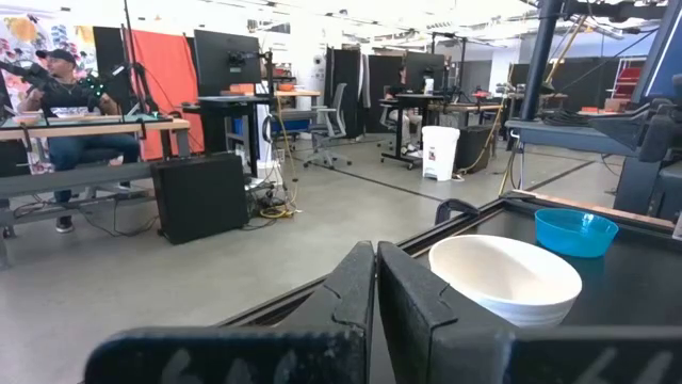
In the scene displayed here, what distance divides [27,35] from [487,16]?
225.20 inches

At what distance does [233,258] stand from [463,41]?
4.75 metres

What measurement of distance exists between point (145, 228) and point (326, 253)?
148.5 cm

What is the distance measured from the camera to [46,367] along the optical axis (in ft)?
4.55

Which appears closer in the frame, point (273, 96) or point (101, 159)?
point (101, 159)

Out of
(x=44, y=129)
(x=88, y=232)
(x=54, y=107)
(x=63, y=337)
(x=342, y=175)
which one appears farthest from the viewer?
(x=342, y=175)

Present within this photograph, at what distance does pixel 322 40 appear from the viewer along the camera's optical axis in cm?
584.8

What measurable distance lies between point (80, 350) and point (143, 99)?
1.85 metres

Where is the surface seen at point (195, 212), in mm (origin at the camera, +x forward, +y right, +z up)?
(2446, -1056, -121)

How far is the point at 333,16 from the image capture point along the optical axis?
18.682 feet

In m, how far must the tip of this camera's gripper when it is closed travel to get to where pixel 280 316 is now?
0.31

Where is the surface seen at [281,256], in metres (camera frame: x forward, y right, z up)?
(2.284, -0.412, -0.402)

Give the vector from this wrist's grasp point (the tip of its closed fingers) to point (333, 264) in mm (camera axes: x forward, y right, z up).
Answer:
(2108, -81, -418)

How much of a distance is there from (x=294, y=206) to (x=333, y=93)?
270.8 centimetres

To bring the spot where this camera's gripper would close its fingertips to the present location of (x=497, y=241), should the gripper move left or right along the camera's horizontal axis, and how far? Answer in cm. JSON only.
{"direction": "right", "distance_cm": 18.0}

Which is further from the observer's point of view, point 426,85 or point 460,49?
point 460,49

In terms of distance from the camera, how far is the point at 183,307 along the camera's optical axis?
1759 mm

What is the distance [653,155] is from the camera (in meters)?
0.46

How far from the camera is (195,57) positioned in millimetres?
2698

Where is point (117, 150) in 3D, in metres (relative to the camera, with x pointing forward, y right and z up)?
(2.436, -1.612, 0.319)

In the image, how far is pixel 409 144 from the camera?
5.18 metres

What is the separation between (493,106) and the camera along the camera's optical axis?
4.43m

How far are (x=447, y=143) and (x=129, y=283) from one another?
335.3 cm

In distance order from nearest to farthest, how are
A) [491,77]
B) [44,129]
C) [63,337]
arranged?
1. [63,337]
2. [44,129]
3. [491,77]

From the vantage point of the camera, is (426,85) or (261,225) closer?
(261,225)

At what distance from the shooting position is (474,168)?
446.0 cm

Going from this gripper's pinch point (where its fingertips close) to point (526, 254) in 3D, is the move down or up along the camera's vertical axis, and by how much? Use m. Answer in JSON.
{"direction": "down", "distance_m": 0.050}
